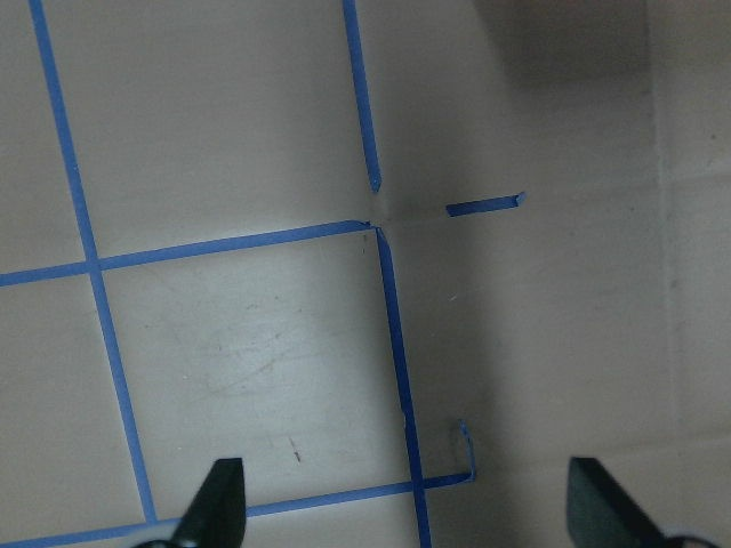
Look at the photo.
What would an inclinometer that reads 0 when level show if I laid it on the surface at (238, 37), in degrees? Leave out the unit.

0

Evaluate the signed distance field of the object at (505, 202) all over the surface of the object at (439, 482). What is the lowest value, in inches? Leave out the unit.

9.1

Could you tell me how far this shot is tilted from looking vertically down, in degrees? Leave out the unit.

8

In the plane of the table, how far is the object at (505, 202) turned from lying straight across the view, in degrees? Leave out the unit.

9

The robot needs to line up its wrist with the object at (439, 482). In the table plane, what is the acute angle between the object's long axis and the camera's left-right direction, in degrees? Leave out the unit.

10

